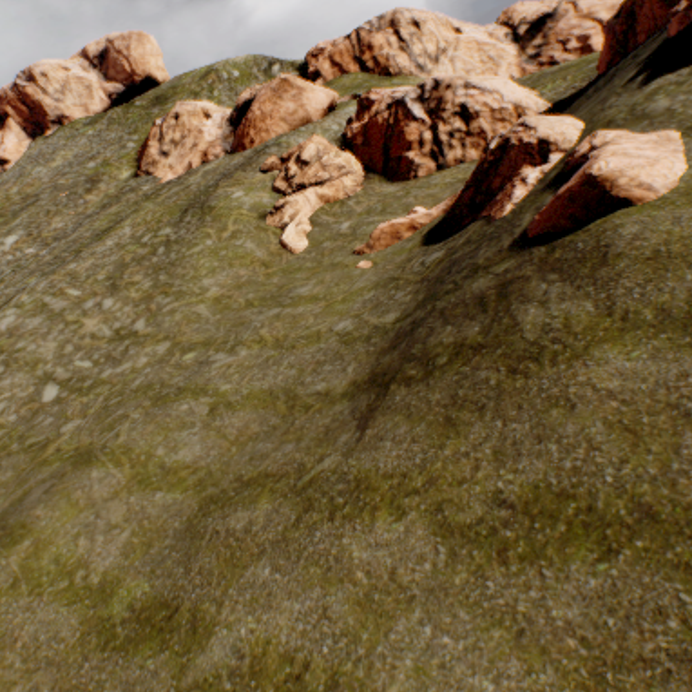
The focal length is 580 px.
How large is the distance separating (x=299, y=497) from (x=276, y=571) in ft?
5.46

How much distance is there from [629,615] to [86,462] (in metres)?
13.8

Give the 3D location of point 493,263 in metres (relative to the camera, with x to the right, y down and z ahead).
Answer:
(3.53, -2.11, 14.58)

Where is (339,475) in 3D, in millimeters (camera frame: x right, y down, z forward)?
(-195, 2326, 11403)

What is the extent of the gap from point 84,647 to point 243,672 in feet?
12.0

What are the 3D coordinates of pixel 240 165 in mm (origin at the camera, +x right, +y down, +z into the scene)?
(-7434, -12628, 38479)

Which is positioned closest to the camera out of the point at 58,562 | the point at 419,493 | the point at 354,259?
the point at 419,493

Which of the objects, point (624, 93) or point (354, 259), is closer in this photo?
point (624, 93)

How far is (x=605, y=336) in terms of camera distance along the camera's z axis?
1048cm

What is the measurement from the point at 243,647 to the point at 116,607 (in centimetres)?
342

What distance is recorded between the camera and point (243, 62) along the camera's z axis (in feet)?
234

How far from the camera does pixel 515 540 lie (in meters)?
8.87

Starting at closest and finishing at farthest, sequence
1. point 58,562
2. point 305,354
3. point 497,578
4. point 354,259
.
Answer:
point 497,578 < point 58,562 < point 305,354 < point 354,259

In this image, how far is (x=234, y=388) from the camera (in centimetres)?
1765

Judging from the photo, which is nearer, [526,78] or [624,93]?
[624,93]

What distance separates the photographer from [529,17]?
61482mm

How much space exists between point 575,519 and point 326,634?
3755 mm

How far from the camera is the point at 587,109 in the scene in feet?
68.1

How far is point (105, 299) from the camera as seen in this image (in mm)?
28917

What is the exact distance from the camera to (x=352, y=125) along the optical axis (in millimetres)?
39038

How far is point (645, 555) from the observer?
793cm

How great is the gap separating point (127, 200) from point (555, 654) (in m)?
47.1

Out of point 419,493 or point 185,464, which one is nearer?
point 419,493
